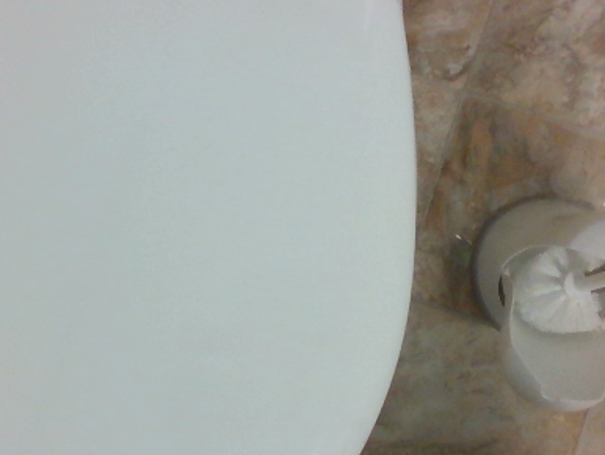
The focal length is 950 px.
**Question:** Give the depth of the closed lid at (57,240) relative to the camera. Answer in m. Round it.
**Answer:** 0.46 m

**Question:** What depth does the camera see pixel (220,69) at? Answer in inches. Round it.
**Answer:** 19 in

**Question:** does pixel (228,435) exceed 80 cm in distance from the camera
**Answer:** no

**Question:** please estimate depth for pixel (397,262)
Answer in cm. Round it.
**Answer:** 47 cm

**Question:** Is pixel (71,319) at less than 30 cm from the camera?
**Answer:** no

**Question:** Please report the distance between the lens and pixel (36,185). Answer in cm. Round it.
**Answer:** 46 cm

